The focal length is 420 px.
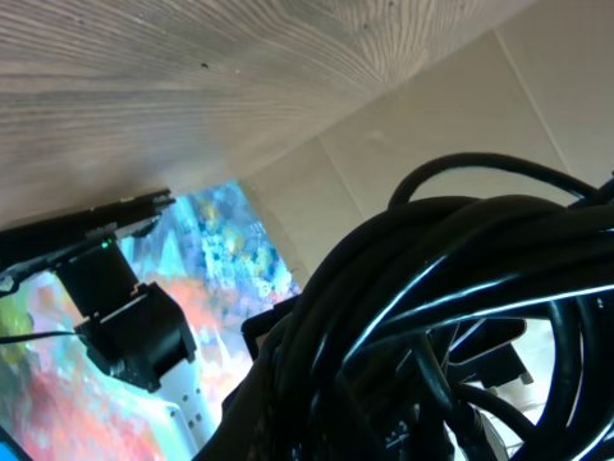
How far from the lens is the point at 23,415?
54.13 inches

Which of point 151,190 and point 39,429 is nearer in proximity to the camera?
point 151,190

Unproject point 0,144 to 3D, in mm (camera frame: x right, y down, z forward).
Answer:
(-141, -40, 188)

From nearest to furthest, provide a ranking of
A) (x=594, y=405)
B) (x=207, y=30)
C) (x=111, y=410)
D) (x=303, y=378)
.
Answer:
(x=303, y=378)
(x=594, y=405)
(x=207, y=30)
(x=111, y=410)

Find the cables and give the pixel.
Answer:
[494, 322]

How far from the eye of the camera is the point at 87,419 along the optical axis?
1300 mm

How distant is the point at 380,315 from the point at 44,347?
4.924 feet

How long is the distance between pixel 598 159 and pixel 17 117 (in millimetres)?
898

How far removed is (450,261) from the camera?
8.7 cm

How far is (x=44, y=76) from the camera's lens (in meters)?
0.157

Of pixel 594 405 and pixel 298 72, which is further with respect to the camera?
pixel 298 72

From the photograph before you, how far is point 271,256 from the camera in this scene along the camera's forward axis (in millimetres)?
1009

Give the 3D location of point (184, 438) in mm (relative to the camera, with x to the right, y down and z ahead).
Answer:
(-122, 208, 412)

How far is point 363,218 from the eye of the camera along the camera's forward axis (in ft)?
2.989

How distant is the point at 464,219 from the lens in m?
0.088

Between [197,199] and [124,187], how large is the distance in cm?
62.9

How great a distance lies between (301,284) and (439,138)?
0.446 meters

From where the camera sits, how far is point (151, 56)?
0.189 metres
